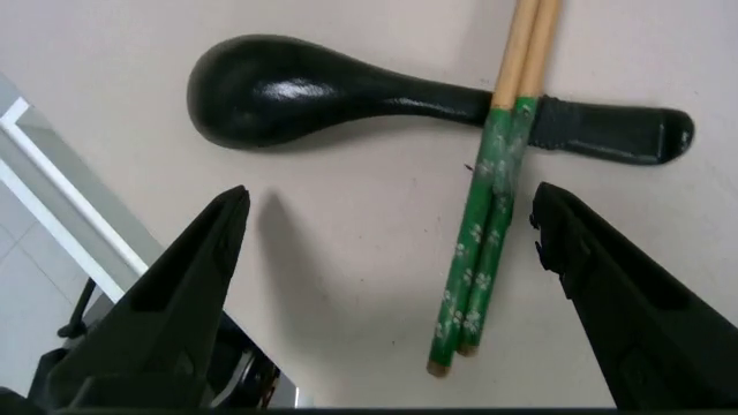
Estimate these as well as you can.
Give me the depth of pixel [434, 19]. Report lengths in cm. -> 13.8 cm
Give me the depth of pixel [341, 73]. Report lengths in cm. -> 11.6 cm
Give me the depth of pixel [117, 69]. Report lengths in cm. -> 14.9 cm
